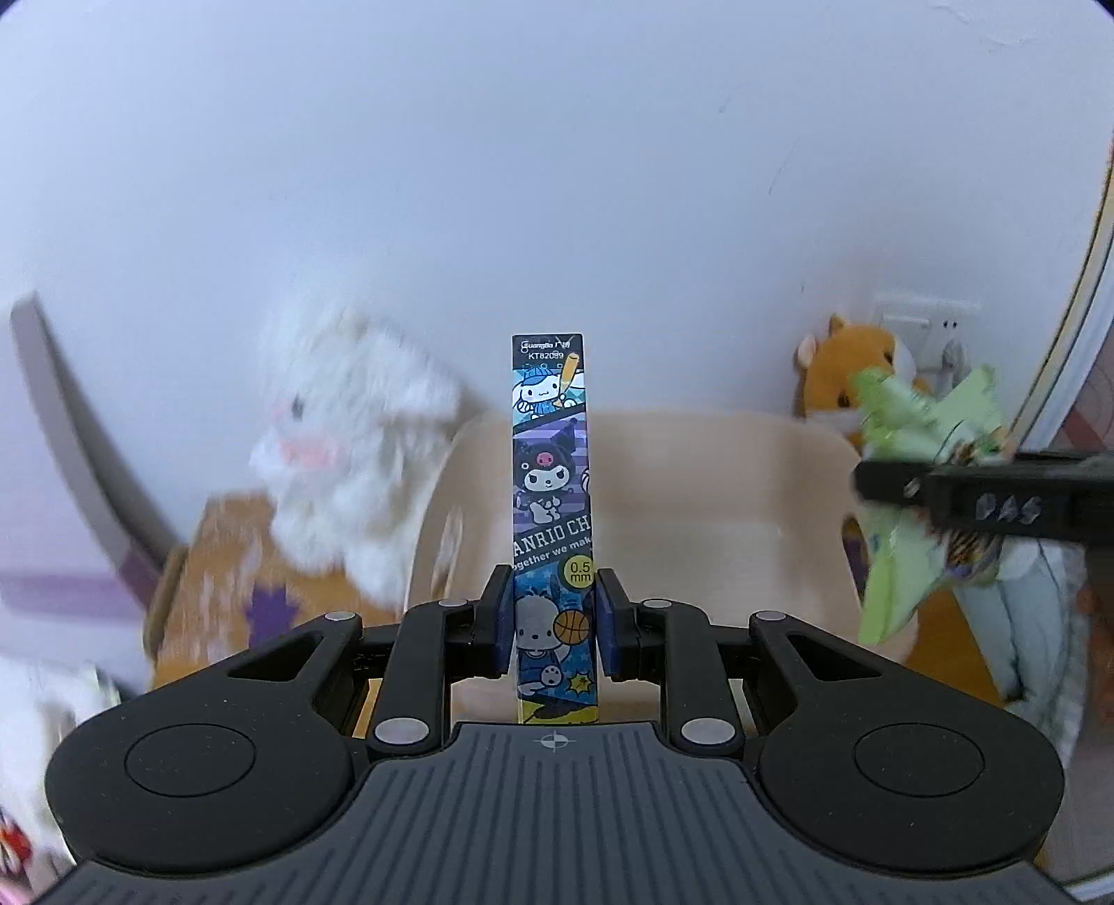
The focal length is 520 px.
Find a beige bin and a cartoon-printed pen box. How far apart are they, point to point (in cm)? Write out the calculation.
Beige bin: pixel (721, 514), depth ≈ 40.9 cm
Cartoon-printed pen box: pixel (555, 573), depth ≈ 13.0 cm
Gap across the image ≈ 13.5 cm
Depth gap = 40.9 - 13.0 = 27.9 cm
Straight-line distance = √(gap across the image² + depth gap²) = √(13.5² + 27.9²) = 31.0 cm
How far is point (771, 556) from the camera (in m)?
0.377
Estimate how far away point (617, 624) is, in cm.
10.3
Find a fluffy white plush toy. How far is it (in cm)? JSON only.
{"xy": [349, 457], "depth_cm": 34.6}
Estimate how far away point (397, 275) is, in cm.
35.1
